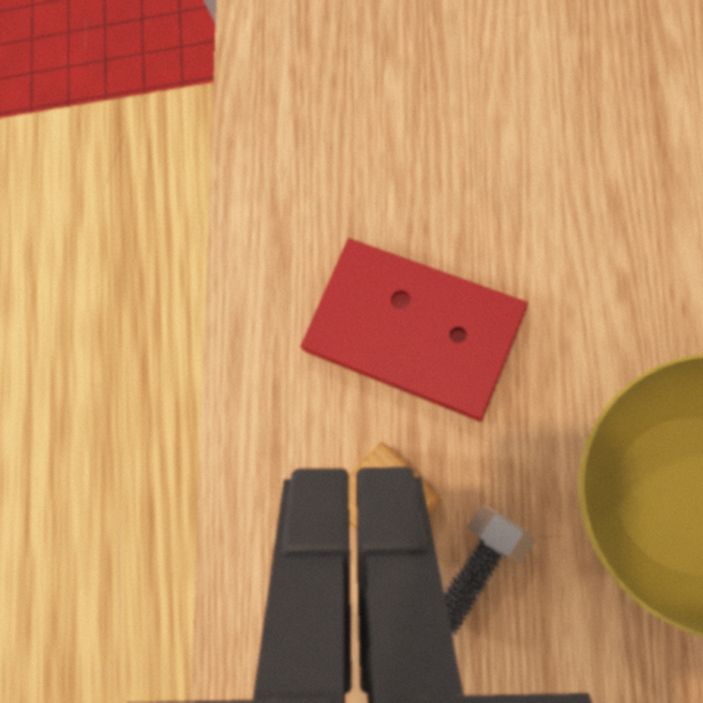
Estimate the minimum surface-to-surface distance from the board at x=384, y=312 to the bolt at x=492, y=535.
approximately 3cm
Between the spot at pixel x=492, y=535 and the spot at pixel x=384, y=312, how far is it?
approximately 9cm
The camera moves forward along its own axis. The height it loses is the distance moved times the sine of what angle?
approximately 75 degrees
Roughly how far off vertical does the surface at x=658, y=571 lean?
approximately 46 degrees
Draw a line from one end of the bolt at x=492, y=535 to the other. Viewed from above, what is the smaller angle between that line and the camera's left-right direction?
approximately 55 degrees
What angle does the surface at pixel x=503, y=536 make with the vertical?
approximately 90 degrees
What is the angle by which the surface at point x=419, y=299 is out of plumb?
approximately 90 degrees
